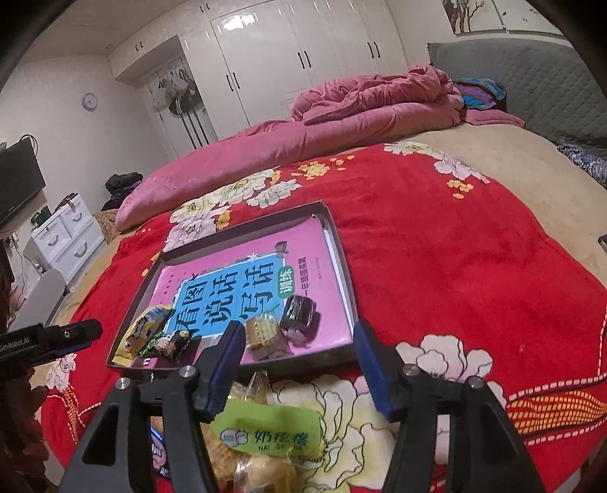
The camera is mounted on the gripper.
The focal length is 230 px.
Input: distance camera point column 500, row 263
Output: Maybe 180 millimetres.
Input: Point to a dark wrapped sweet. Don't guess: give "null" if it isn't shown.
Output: column 299, row 313
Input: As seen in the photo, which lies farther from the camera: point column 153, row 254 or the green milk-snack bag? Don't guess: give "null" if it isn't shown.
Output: My answer is point column 153, row 254.
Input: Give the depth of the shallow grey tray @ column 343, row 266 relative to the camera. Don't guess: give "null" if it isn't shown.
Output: Around 223 millimetres.
